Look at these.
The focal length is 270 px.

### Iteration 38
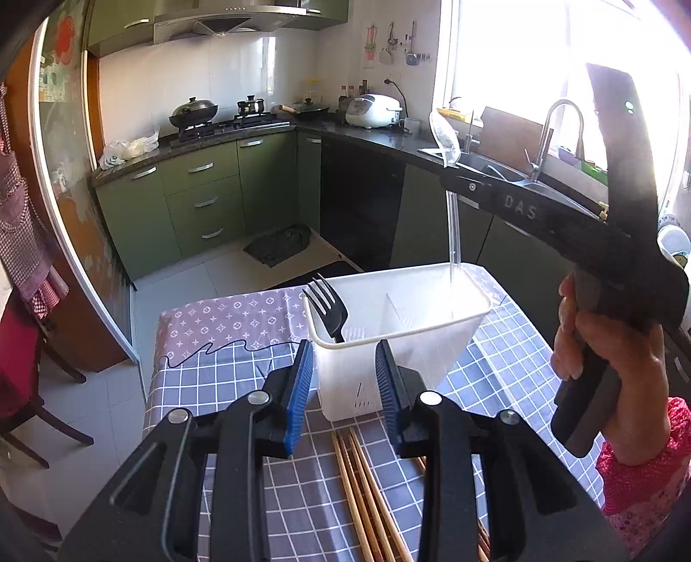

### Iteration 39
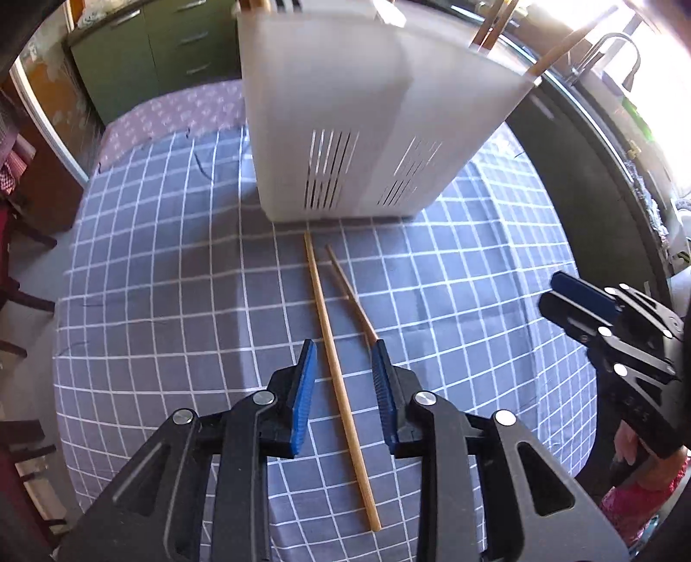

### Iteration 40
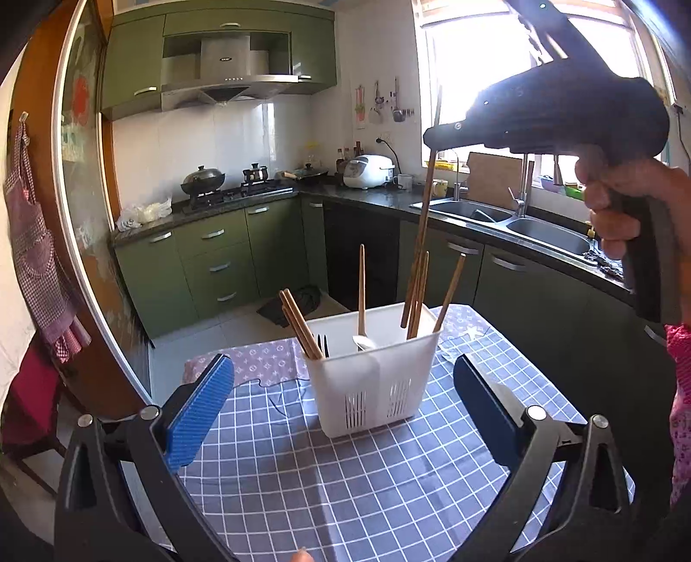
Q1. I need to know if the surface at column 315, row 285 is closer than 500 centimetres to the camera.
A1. yes

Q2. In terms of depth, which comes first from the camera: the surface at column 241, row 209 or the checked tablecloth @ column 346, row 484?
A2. checked tablecloth @ column 346, row 484

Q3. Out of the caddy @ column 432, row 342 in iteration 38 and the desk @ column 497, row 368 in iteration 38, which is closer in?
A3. caddy

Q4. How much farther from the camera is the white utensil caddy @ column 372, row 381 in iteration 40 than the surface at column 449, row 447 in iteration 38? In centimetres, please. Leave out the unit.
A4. 20.5

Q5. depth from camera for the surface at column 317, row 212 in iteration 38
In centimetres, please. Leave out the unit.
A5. 168.3

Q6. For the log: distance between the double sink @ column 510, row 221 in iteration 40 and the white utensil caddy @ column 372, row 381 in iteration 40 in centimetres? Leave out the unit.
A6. 98.7

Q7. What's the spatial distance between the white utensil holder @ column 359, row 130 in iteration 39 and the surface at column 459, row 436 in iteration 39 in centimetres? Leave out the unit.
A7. 13.1

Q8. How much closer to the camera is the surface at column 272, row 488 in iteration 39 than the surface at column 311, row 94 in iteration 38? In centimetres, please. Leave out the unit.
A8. 161.7

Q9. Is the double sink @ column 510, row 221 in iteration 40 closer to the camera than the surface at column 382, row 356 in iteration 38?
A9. no

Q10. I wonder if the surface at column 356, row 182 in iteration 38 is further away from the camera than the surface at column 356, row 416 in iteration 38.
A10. yes

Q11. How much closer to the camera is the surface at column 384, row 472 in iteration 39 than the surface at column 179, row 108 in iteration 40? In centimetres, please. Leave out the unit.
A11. 123.0

